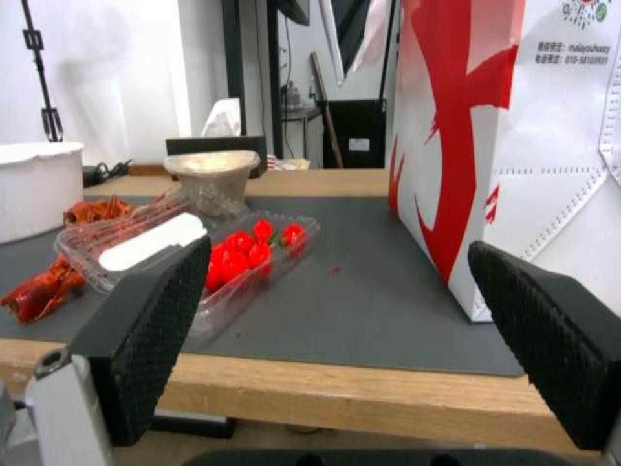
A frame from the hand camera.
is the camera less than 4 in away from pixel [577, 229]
no

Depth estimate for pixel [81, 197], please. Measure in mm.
Around 546 mm.

